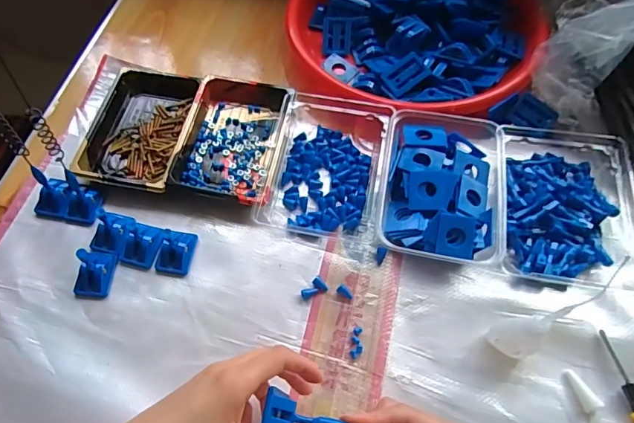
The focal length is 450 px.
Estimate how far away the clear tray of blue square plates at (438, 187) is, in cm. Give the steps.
Edges: (438, 116), (439, 259)
Actual size: about 14.2 cm
Apparent size = sqrt((439 - 438)^2 + (259 - 116)^2) = 143 px
Depth = focal length * actual size / apparent size = 450 * 14.2 / 143 = 44.7 cm
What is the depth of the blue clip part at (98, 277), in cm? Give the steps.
Edges: (94, 251), (94, 299)
Actual size: about 4.6 cm
Apparent size = 299 - 251 = 48 px
Depth = focal length * actual size / apparent size = 450 * 4.6 / 48 = 43.1 cm
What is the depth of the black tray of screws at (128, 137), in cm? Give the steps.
Edges: (154, 72), (116, 184)
Actual size: about 13.5 cm
Apparent size = sqrt((154 - 116)^2 + (184 - 72)^2) = 118 px
Depth = focal length * actual size / apparent size = 450 * 13.5 / 118 = 51.5 cm
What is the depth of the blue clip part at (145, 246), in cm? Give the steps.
Edges: (146, 225), (134, 268)
Actual size: about 4.4 cm
Apparent size = sqrt((146 - 134)^2 + (268 - 225)^2) = 45 px
Depth = focal length * actual size / apparent size = 450 * 4.4 / 45 = 44.0 cm
